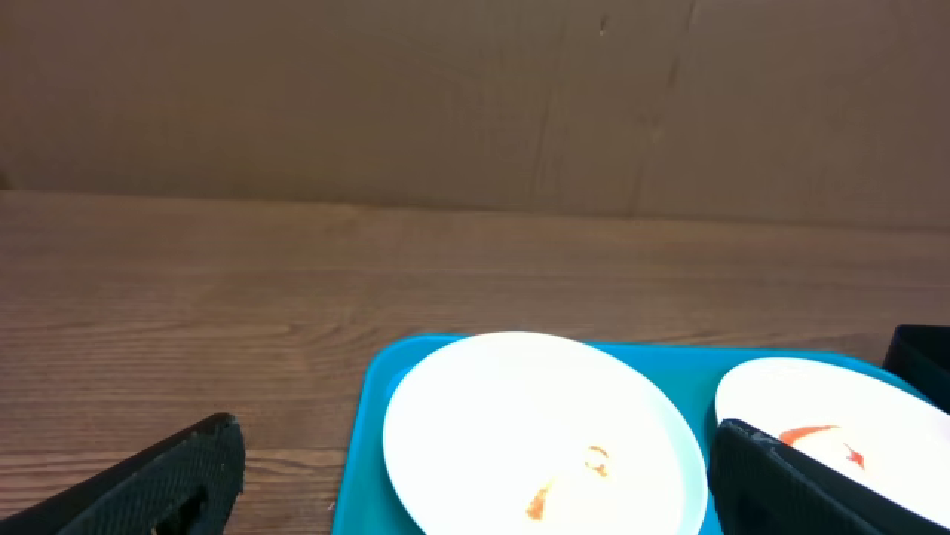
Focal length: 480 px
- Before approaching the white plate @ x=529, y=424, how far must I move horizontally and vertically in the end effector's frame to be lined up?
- 1.3 in right, 6.1 in down
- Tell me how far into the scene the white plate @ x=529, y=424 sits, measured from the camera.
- roughly 12.2 in
